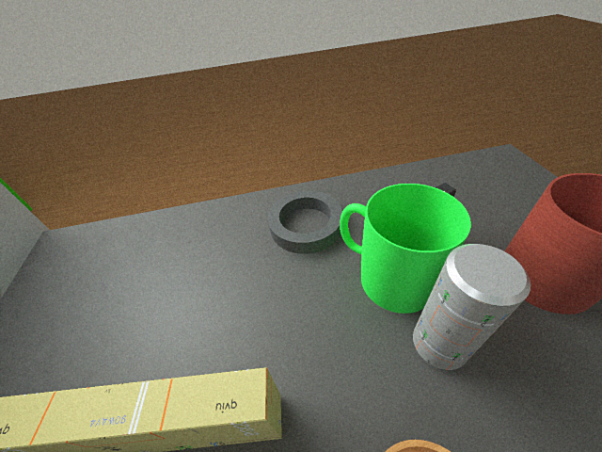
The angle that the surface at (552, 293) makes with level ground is 90 degrees.
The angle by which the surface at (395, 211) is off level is 89 degrees.
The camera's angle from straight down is 44 degrees.
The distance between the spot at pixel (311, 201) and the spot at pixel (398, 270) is 8 inches.
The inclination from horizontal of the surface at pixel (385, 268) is 89 degrees.
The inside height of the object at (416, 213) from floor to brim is 4 inches.
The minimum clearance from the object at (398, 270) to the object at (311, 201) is 1 inch.
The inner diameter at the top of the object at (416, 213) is 4 inches.
